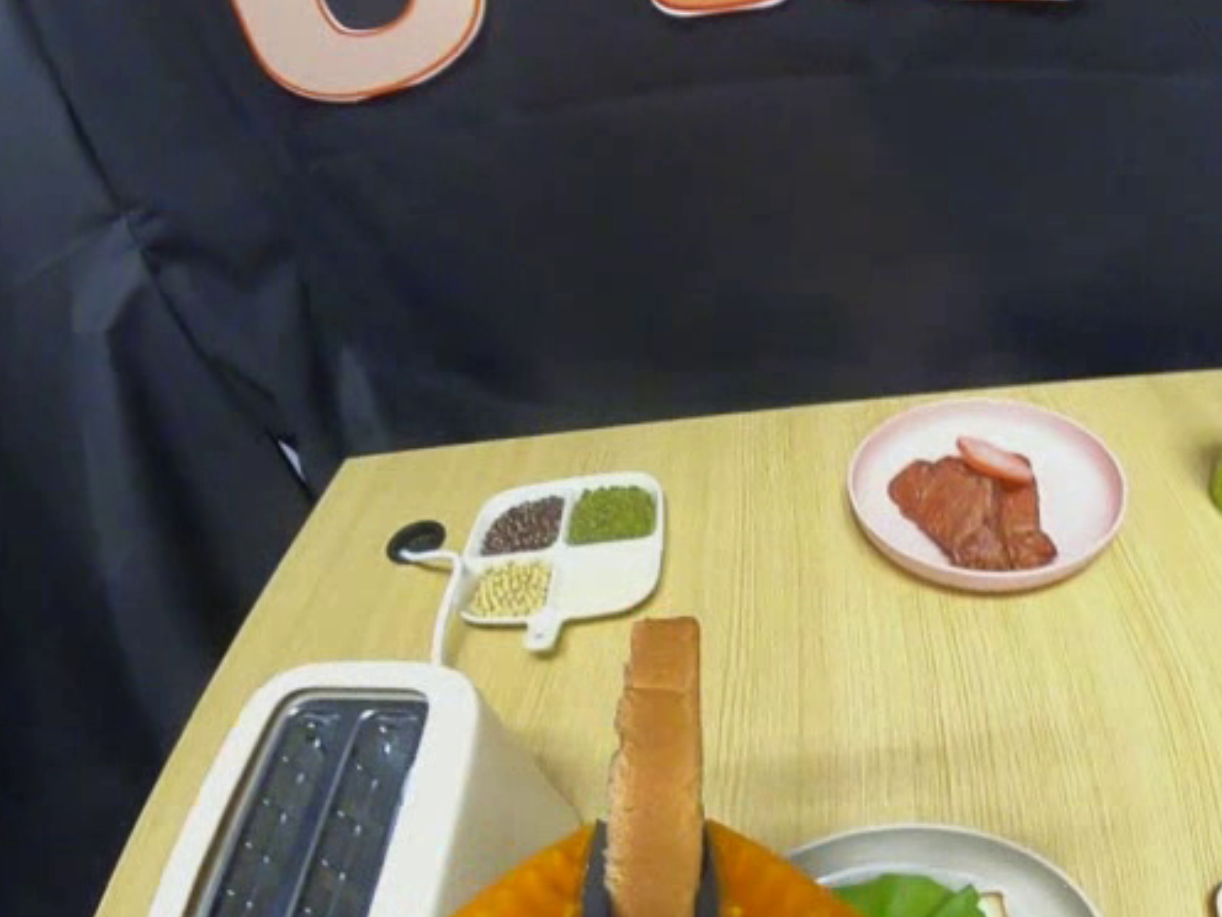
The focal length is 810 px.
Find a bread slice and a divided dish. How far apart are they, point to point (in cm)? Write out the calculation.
Bread slice: at (659, 792), depth ~ 12.7 cm
Divided dish: at (565, 555), depth ~ 57.0 cm
Gap in the image plane ~ 6.5 cm
Depth gap = 57.0 - 12.7 = 44.3 cm
Straight-line distance = sqrt(gap in the image plane**2 + depth gap**2) = sqrt(6.5**2 + 44.3**2) = 44.8 cm
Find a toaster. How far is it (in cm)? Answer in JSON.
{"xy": [326, 841], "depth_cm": 24.5}
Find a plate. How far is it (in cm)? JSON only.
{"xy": [1065, 903], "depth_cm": 28.5}
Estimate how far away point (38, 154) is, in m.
0.63
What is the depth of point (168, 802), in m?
0.43
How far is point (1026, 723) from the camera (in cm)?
39.8
